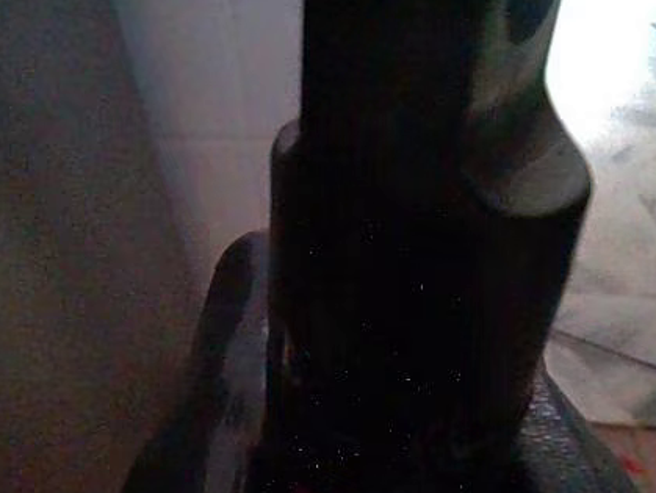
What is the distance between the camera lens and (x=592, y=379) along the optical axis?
1067 mm

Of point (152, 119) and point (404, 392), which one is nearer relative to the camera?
point (404, 392)

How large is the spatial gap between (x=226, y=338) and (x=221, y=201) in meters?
0.778

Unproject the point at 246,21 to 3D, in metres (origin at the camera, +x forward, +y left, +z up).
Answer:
(0.688, 0.086, 0.237)

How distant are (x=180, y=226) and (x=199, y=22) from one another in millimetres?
281

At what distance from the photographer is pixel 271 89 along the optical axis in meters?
0.731

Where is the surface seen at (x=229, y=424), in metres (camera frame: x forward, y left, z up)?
(0.061, 0.010, -0.017)

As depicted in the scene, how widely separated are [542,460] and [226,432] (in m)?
0.030

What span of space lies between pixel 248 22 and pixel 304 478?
0.685 metres

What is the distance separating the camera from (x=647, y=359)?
1.096 meters

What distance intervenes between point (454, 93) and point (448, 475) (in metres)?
0.034

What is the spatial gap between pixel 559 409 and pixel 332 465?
2.5 centimetres

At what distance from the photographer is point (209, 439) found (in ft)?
0.195

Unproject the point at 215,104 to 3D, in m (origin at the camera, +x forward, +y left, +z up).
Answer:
(0.753, 0.131, 0.166)

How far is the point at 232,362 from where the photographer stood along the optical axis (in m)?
0.068

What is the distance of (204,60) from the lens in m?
0.723

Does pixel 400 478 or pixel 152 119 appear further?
pixel 152 119

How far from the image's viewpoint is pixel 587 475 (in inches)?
2.31

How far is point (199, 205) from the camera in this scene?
84.7 centimetres

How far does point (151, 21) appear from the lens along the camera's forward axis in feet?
2.311
